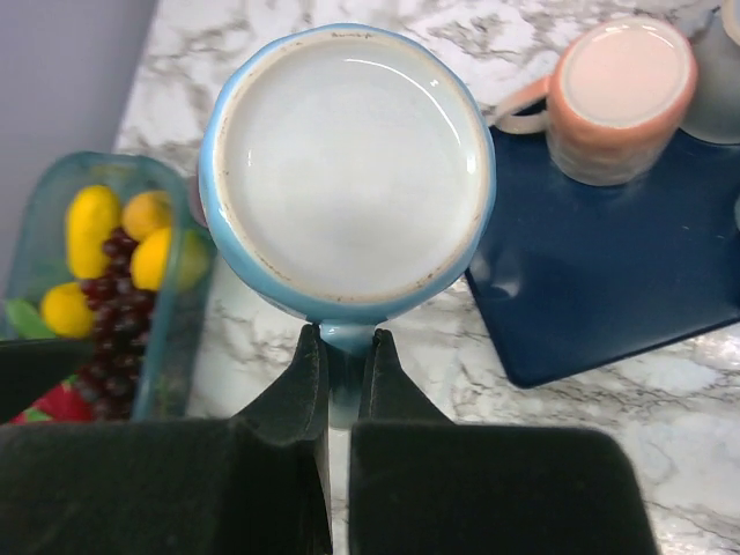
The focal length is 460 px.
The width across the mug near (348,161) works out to 7.6 cm.
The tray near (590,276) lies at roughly 35.2 cm from the camera.
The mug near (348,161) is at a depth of 11.7 cm.
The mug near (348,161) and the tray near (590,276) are 29.5 cm apart.
